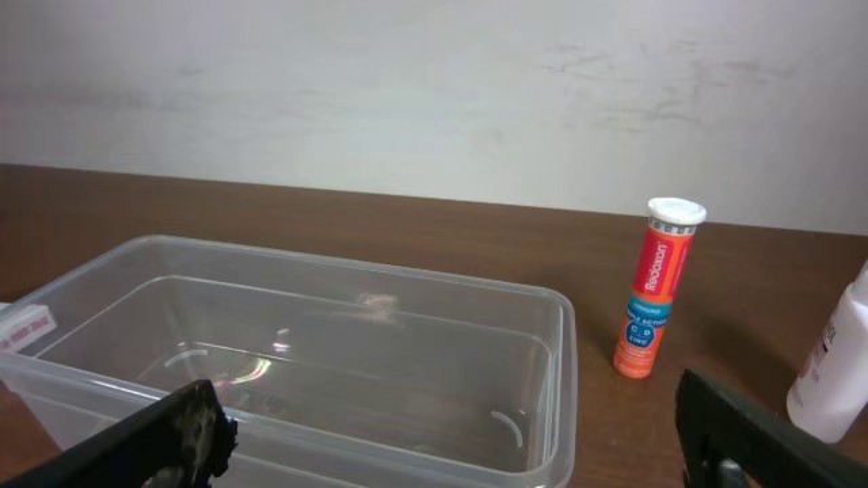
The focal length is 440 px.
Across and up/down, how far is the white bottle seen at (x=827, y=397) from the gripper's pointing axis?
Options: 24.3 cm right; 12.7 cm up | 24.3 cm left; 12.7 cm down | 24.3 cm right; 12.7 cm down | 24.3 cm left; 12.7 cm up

24.3 cm right; 12.7 cm down

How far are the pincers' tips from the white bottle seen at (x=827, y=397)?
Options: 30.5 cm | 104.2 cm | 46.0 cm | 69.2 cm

30.5 cm

